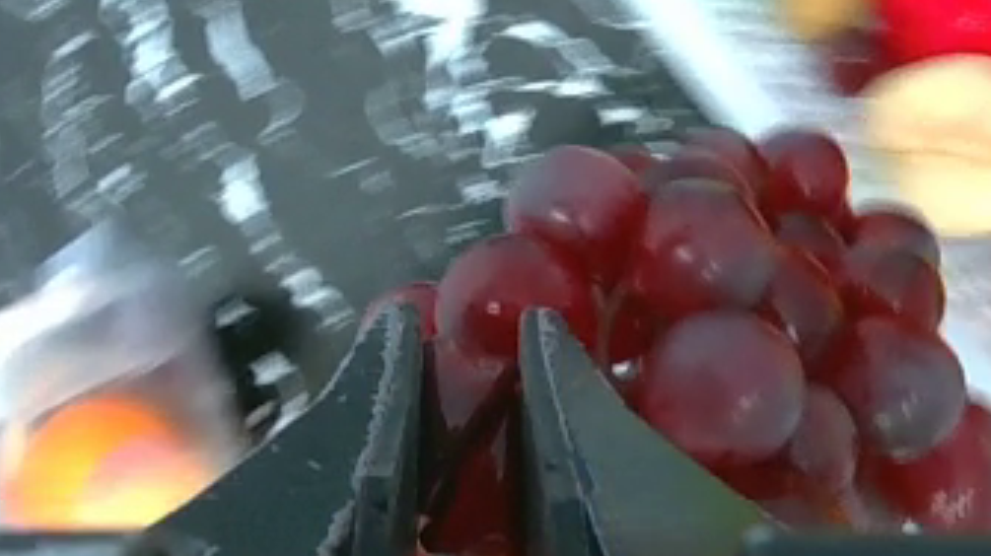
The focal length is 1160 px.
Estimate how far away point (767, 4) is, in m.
0.340
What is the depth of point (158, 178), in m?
0.548
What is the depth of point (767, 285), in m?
0.162
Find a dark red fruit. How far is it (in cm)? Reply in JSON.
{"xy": [720, 382], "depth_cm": 14.3}
